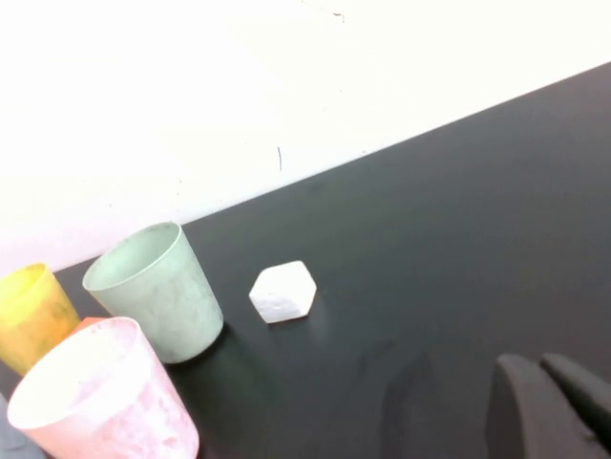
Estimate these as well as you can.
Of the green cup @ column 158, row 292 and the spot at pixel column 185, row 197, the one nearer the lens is the green cup @ column 158, row 292.
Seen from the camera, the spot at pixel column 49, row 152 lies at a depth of 0.665 metres.
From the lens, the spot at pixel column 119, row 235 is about 0.720 metres away.
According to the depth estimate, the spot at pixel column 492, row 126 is 0.506 metres from the camera.
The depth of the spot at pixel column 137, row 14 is 0.561 metres.
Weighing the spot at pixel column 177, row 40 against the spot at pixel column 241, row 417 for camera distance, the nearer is the spot at pixel column 241, row 417.
